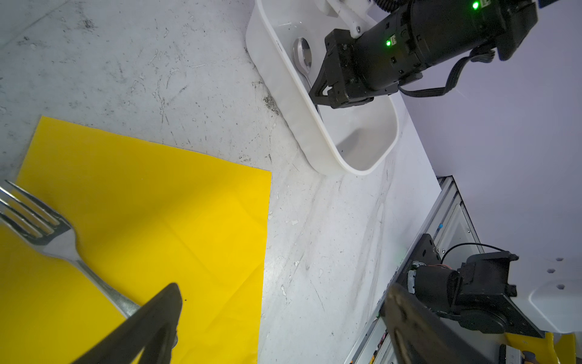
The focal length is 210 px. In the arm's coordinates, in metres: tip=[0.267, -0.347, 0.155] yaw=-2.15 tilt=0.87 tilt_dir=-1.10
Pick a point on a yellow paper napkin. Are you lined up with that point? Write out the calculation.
Yellow paper napkin: pixel (151, 214)
Going straight down, the gripper lands at: (216, 266)
Gap right in the image ≈ -0.061 m
Gap up in the image ≈ 0.045 m
Image right, in the arm's axes = (cos(yaw), sin(yaw)) = (cos(-2.15), sin(-2.15)) = (-0.547, -0.837)
Image up, in the arm's axes = (-sin(yaw), cos(yaw)) = (0.837, -0.547)
Move = gap right × image right + gap up × image up = -0.061 × (-0.547, -0.837) + 0.045 × (0.837, -0.547) = (0.071, 0.026) m
New position = tip + move = (0.267, -0.347) + (0.071, 0.026) = (0.338, -0.321) m
Length of the move = √(0.071² + 0.026²) = 0.076 m
Lined up (within 0.02 m)? 0.076 ≥ 0.02, so no
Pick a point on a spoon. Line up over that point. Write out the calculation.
Spoon: pixel (302, 53)
Going straight down, the gripper lands at: (216, 266)
Gap right in the image ≈ 0.107 m
Gap up in the image ≈ 0.284 m
Image right, in the arm's axes = (cos(yaw), sin(yaw)) = (cos(-2.15), sin(-2.15)) = (-0.547, -0.837)
Image up, in the arm's axes = (-sin(yaw), cos(yaw)) = (0.837, -0.547)
Move = gap right × image right + gap up × image up = 0.107 × (-0.547, -0.837) + 0.284 × (0.837, -0.547) = (0.179, -0.245) m
New position = tip + move = (0.267, -0.347) + (0.179, -0.245) = (0.446, -0.592) m
Length of the move = √(0.179² + (-0.245)²) = 0.303 m
Lined up before the move (within 0.02 m)? 0.303 ≥ 0.02, so no
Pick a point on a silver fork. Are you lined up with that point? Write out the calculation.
Silver fork: pixel (60, 243)
Going straight down, the gripper lands at: (216, 266)
Gap right in the image ≈ -0.116 m
Gap up in the image ≈ 0.023 m
Image right, in the arm's axes = (cos(yaw), sin(yaw)) = (cos(-2.15), sin(-2.15)) = (-0.547, -0.837)
Image up, in the arm's axes = (-sin(yaw), cos(yaw)) = (0.837, -0.547)
Move = gap right × image right + gap up × image up = -0.116 × (-0.547, -0.837) + 0.023 × (0.837, -0.547) = (0.083, 0.085) m
New position = tip + move = (0.267, -0.347) + (0.083, 0.085) = (0.350, -0.262) m
Length of the move = √(0.083² + 0.085²) = 0.119 m
Lined up (within 0.02 m)? 0.119 ≥ 0.02, so no
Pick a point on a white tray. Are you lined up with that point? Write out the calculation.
White tray: pixel (283, 94)
Going straight down, the gripper lands at: (216, 266)
Gap right in the image ≈ 0.059 m
Gap up in the image ≈ 0.184 m
Image right, in the arm's axes = (cos(yaw), sin(yaw)) = (cos(-2.15), sin(-2.15)) = (-0.547, -0.837)
Image up, in the arm's axes = (-sin(yaw), cos(yaw)) = (0.837, -0.547)
Move = gap right × image right + gap up × image up = 0.059 × (-0.547, -0.837) + 0.184 × (0.837, -0.547) = (0.122, -0.150) m
New position = tip + move = (0.267, -0.347) + (0.122, -0.150) = (0.389, -0.497) m
Length of the move = √(0.122² + (-0.150)²) = 0.193 m
Lined up (within 0.02 m)? 0.193 ≥ 0.02, so no
